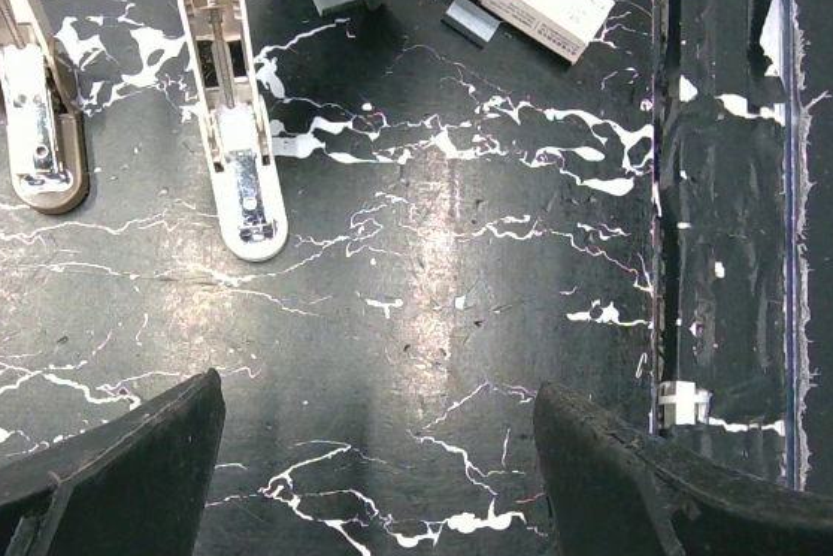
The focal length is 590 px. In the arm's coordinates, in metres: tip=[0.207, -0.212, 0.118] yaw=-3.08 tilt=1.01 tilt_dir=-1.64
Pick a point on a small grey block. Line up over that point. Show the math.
Small grey block: at (476, 24)
Spot straight below the gripper: (330, 396)
Offset right in the picture ≈ 0.066 m
Offset up in the picture ≈ 0.176 m
Picture right, in the arm's axes = (cos(yaw), sin(yaw)) = (cos(-3.08), sin(-3.08)) = (-0.998, -0.062)
Picture up, in the arm's axes = (-sin(yaw), cos(yaw)) = (0.062, -0.998)
Move = offset right * picture right + offset up * picture up = 0.066 * (-0.998, -0.062) + 0.176 * (0.062, -0.998) = (-0.055, -0.180) m
Goal = tip + move = (0.207, -0.212) + (-0.055, -0.180) = (0.152, -0.392) m
Distance to move = sqrt((-0.055)^2 + (-0.180)^2) = 0.188 m
Lined up before the move (within 0.02 m)? 0.188 >= 0.02, so no
